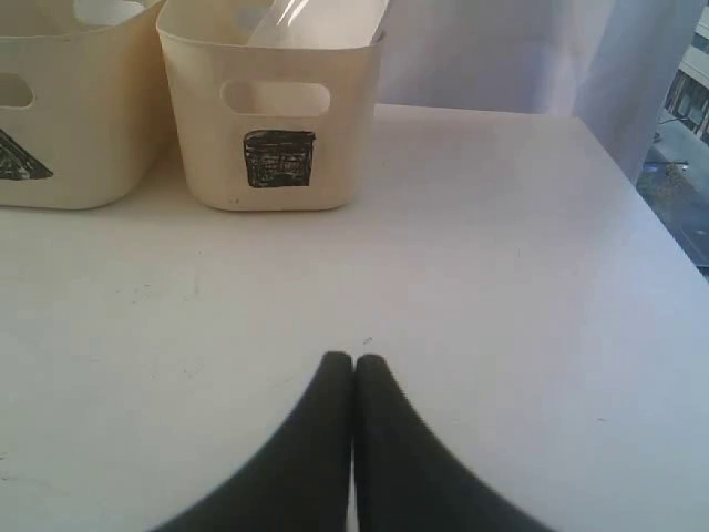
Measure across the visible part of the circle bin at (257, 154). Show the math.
True size ≈ 16.0 cm
Edge pixels: (173, 105), (373, 105)
Apparent size = 373 - 173 = 200 px
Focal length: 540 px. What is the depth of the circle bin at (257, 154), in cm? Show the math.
Depth = focal length · true size / apparent size = 540 · 16.0 / 200 = 43.2 cm
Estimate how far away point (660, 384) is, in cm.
35.0
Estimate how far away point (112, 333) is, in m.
0.36
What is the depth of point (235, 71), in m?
0.40
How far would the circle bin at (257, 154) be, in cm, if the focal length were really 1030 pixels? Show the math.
Depth = focal length · true size / apparent size = 1030 · 16.0 / 200 = 82.4 cm
